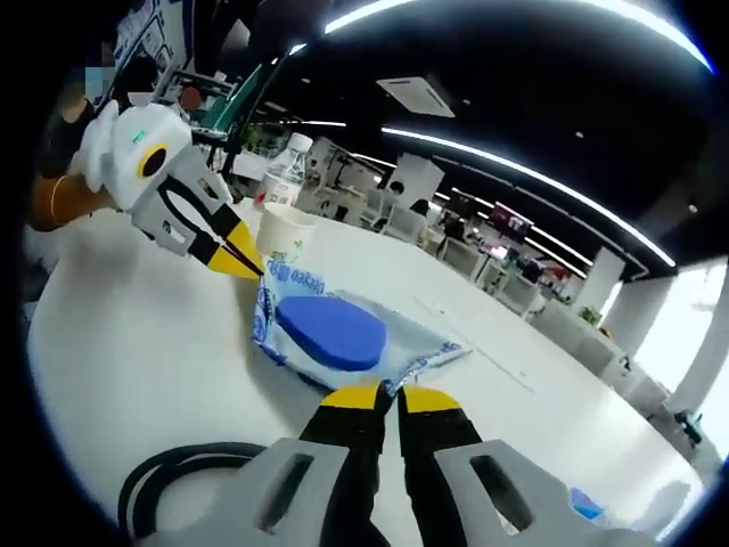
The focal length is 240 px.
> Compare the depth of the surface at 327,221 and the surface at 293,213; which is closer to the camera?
the surface at 293,213
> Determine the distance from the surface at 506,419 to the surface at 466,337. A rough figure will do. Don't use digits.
nineteen centimetres
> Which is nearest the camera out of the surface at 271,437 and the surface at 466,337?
the surface at 271,437
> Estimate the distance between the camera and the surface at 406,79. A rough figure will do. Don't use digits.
two hundred forty-five centimetres
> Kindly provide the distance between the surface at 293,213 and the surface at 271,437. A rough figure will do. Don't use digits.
twenty-six centimetres
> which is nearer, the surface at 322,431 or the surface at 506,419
the surface at 322,431
